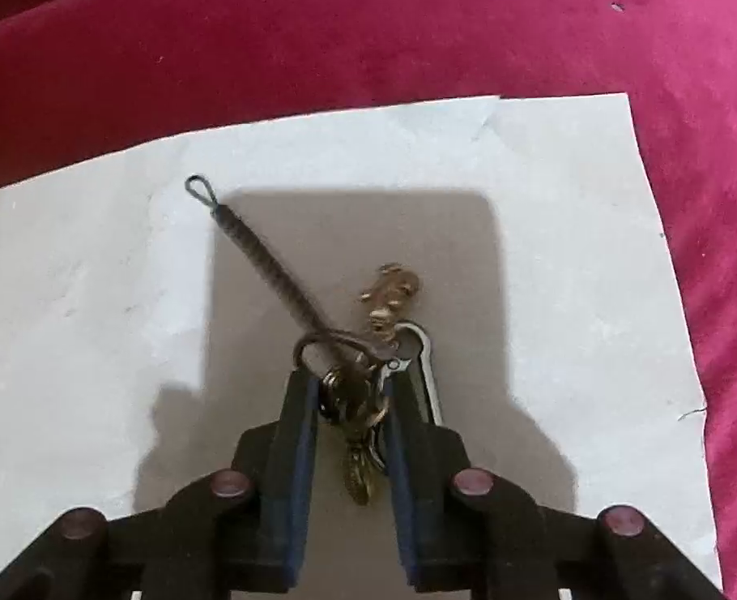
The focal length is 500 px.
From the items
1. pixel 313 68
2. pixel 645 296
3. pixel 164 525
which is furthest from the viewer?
pixel 313 68

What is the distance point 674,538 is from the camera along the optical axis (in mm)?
129

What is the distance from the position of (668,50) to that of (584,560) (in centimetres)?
22.9

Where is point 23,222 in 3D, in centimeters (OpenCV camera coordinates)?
(-13.7, -2.8, 16.4)

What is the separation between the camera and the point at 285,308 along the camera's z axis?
15.1 centimetres

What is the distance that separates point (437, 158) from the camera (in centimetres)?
16.2

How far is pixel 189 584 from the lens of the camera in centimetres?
5.9

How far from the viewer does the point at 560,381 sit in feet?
0.47

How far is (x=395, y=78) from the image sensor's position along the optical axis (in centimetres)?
18.1

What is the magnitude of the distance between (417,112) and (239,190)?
0.220 feet

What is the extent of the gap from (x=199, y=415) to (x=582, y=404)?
116mm

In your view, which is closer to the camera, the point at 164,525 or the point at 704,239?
the point at 164,525

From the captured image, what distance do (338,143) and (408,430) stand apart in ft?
0.34

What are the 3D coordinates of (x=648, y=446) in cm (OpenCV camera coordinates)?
(9.0, 4.8, 13.8)

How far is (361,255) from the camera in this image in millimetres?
155

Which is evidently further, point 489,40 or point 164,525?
point 489,40

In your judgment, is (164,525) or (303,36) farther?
(303,36)

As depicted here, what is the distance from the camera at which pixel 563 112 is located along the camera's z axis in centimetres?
16.5

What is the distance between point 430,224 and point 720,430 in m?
0.13

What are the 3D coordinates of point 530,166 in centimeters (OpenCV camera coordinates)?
(5.6, -4.5, 16.1)

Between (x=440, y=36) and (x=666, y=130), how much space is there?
0.10 meters

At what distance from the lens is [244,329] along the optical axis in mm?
150

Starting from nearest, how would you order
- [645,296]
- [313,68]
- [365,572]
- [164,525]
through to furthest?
[164,525] → [365,572] → [645,296] → [313,68]
